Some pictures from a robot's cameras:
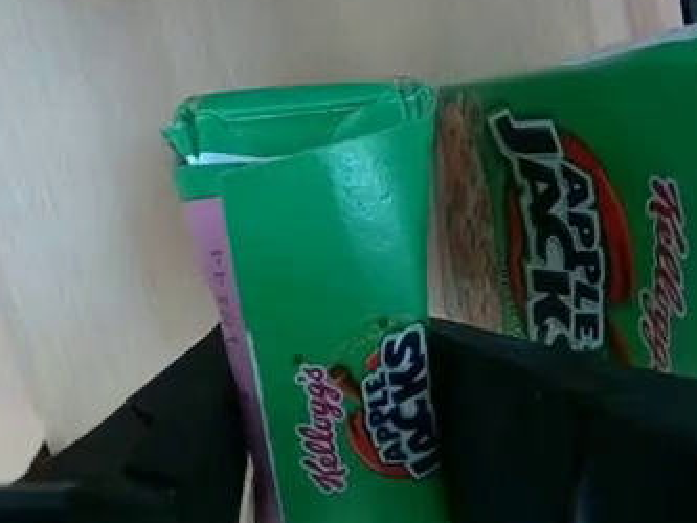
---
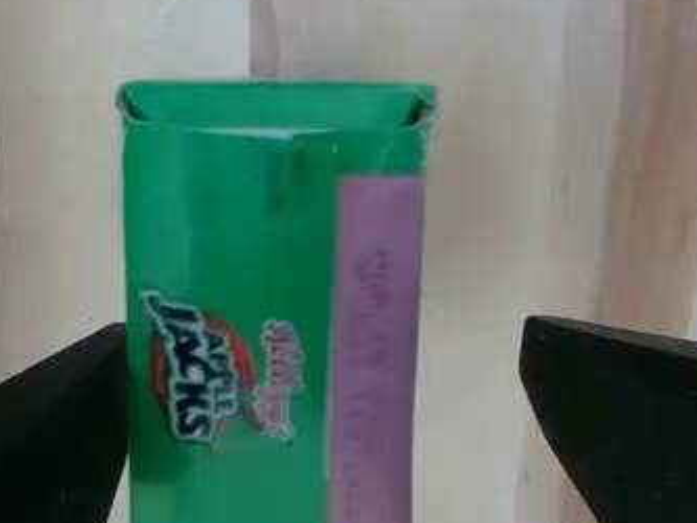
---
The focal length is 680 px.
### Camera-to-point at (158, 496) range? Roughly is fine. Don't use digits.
Ninety-one millimetres

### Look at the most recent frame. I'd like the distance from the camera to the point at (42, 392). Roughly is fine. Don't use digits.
Seventy-seven millimetres

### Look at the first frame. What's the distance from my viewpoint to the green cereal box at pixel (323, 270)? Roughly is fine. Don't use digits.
Seventy-nine millimetres

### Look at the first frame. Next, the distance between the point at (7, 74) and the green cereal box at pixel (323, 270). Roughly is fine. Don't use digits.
One hundred fifty-five millimetres

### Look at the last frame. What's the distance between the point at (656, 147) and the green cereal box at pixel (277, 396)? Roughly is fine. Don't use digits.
One hundred fifty-three millimetres

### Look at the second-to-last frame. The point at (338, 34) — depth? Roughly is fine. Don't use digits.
Two hundred five millimetres

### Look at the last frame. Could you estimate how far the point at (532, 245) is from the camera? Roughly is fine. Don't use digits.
Two hundred six millimetres

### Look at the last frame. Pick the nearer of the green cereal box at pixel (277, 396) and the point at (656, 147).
The green cereal box at pixel (277, 396)

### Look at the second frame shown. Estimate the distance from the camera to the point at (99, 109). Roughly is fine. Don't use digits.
Two hundred four millimetres

